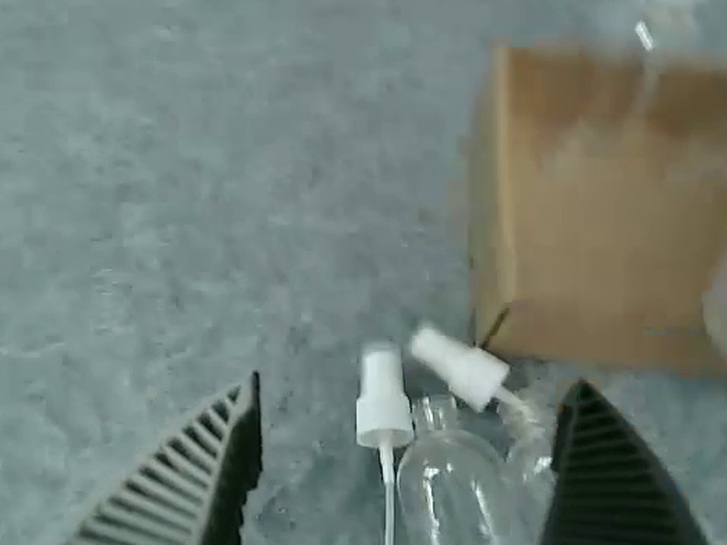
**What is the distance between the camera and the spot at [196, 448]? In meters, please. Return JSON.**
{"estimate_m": 0.100}

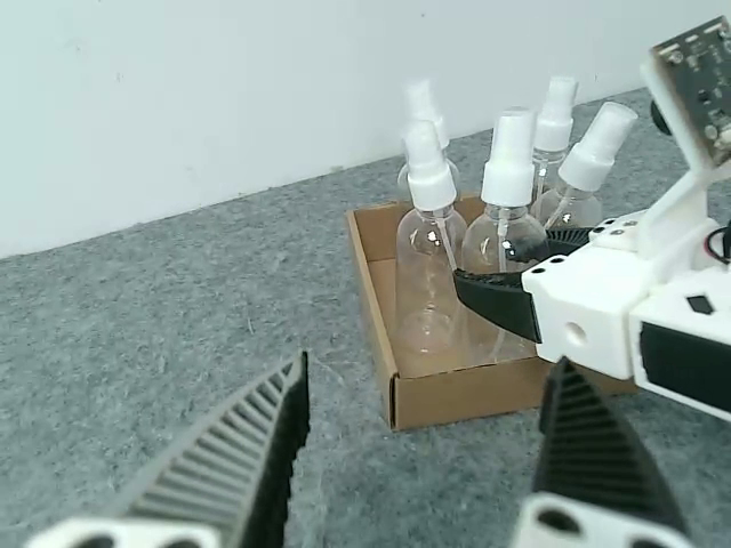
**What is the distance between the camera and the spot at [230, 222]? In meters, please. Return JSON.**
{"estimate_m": 0.470}

